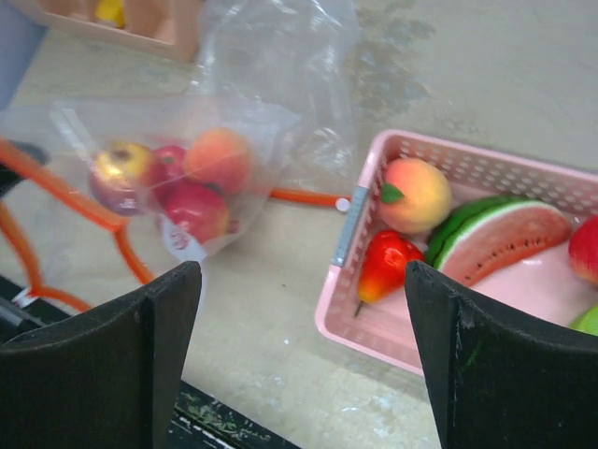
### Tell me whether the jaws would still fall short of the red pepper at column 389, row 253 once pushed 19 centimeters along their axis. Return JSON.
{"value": false}

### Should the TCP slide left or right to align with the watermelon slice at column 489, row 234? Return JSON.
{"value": "right"}

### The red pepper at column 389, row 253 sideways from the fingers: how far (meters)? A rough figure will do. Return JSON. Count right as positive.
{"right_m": 0.08}

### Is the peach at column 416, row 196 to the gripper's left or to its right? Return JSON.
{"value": "right"}

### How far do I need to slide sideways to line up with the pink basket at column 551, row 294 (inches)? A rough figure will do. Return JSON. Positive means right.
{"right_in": 10}

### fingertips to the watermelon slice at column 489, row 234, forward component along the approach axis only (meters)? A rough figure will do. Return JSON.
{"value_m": 0.13}

